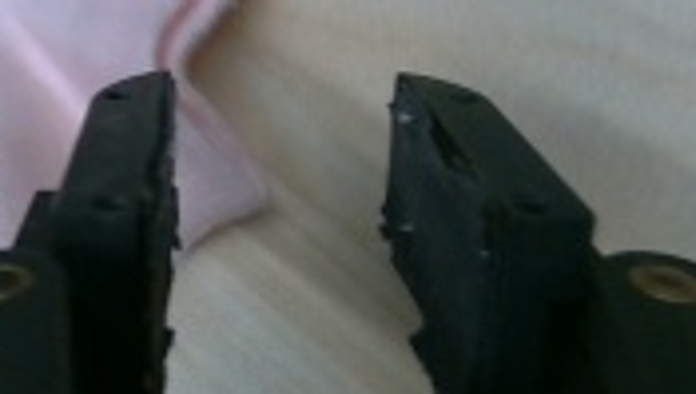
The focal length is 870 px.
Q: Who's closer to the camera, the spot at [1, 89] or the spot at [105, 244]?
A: spot at [105, 244]
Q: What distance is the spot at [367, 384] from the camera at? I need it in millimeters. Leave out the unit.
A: 127
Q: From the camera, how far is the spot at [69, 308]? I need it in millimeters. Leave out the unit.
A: 71
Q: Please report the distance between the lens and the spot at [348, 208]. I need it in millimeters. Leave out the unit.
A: 130
